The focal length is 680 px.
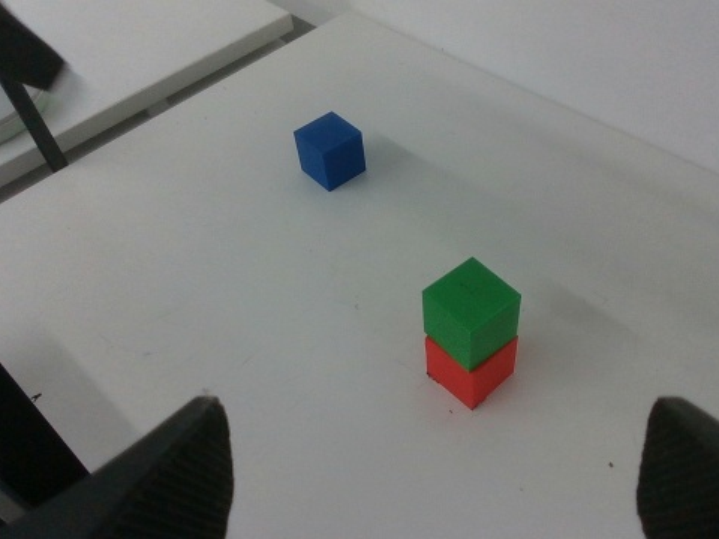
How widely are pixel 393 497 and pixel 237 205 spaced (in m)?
0.342

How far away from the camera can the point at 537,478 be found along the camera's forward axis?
1.587 feet

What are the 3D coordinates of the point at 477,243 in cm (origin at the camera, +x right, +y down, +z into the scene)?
(11.1, -2.5, 63.2)

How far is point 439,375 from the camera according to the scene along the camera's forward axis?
1.738 feet

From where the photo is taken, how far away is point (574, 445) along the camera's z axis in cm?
49.6

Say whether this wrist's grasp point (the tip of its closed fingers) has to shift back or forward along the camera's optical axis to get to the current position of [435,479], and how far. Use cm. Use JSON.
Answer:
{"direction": "forward", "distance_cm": 37.3}

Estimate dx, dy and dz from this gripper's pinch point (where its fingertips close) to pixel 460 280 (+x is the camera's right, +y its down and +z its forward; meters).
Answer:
(0.058, -0.023, 0.359)

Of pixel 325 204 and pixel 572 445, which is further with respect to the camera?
pixel 325 204

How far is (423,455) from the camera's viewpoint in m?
0.504

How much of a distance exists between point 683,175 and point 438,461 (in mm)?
390

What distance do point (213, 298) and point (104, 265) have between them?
12.0 centimetres

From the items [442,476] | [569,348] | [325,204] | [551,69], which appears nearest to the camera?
[442,476]

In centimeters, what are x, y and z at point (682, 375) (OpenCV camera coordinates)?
(25.5, 8.4, 52.5)

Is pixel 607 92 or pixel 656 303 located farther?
pixel 607 92

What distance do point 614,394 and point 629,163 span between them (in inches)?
10.66

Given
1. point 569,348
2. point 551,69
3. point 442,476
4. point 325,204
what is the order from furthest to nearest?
point 551,69 → point 325,204 → point 569,348 → point 442,476

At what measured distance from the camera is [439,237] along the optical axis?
0.641 m

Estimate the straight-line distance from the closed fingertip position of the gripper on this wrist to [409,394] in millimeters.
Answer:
425

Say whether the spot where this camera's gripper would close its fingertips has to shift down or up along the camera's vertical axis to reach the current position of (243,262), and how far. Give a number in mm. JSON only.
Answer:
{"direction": "up", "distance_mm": 38}

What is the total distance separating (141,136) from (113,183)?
0.075 meters

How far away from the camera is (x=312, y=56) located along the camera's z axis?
2.798ft

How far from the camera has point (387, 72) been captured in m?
0.816

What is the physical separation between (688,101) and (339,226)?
35.2 cm

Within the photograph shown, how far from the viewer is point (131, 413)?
0.554 m

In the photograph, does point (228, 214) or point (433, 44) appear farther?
point (433, 44)

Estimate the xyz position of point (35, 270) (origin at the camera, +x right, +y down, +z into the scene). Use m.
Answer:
(-0.306, 0.001, 0.664)

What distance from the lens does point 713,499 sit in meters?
0.092
